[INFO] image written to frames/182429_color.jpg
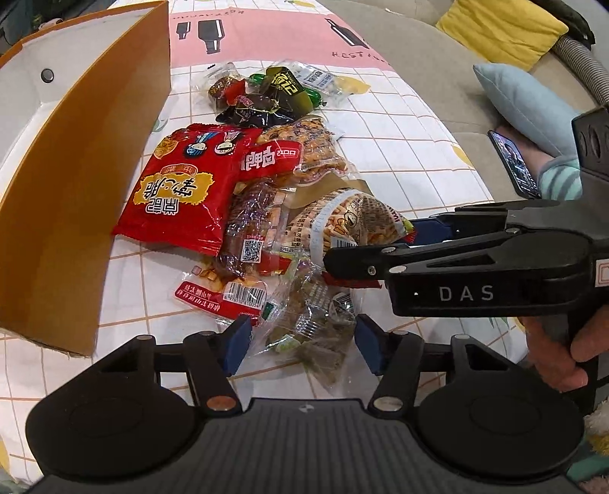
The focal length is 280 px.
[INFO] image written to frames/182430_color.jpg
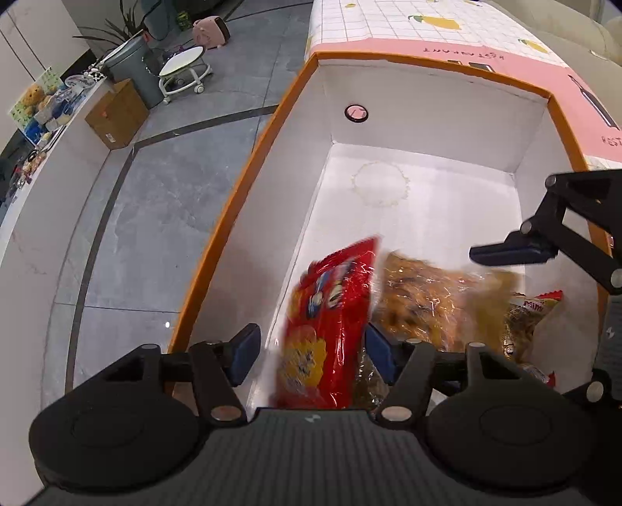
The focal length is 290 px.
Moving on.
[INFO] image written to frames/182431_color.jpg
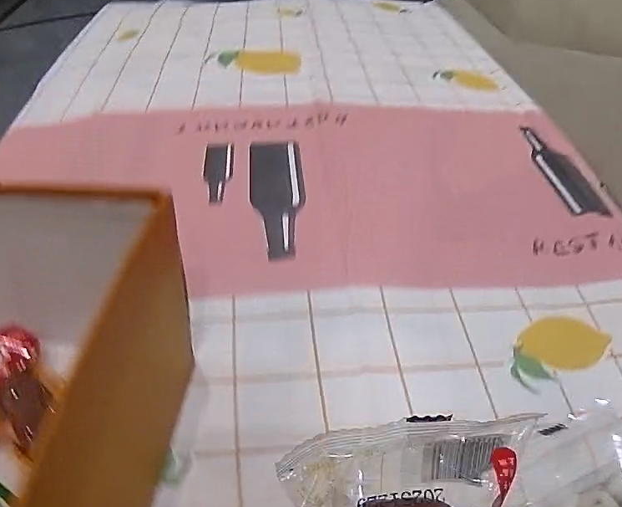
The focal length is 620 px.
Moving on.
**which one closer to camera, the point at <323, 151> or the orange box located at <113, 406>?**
the orange box located at <113, 406>

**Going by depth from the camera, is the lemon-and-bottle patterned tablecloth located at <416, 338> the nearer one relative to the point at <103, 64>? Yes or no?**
yes

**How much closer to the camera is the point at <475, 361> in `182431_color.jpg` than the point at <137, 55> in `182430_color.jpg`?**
59.6 centimetres

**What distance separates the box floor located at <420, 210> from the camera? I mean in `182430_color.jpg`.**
~25.2 centimetres

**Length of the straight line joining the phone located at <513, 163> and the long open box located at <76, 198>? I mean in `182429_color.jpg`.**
~56.3 centimetres

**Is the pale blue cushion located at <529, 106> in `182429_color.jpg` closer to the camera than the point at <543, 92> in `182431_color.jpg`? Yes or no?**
yes

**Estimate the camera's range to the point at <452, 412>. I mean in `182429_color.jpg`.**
~5.1 centimetres

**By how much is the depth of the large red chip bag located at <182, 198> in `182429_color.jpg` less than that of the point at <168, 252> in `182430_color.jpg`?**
61.8 centimetres

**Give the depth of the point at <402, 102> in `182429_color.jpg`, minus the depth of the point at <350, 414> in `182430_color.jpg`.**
29.1 centimetres

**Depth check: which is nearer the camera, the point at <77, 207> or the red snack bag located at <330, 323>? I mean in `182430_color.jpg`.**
the red snack bag located at <330, 323>

